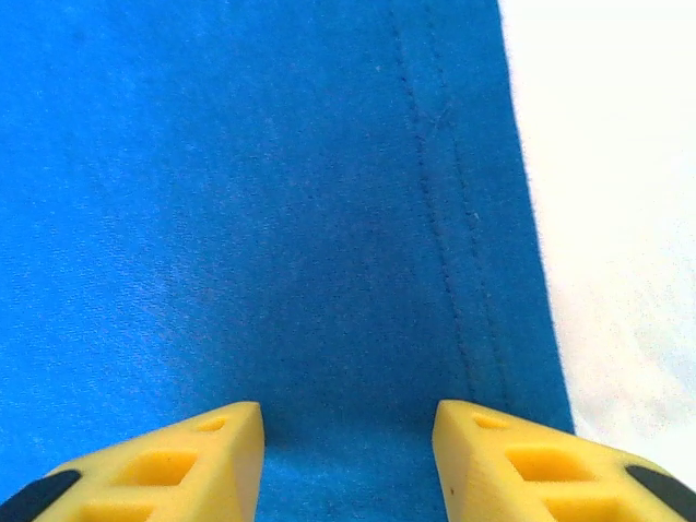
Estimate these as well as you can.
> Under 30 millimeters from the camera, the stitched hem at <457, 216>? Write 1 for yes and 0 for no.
0
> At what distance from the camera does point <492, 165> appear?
79 millimeters.
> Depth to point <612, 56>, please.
74 millimeters.
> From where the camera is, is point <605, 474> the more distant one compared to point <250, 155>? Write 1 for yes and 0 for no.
0
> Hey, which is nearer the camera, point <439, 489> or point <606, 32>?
Point <606, 32>.
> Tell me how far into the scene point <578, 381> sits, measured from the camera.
88 millimeters.
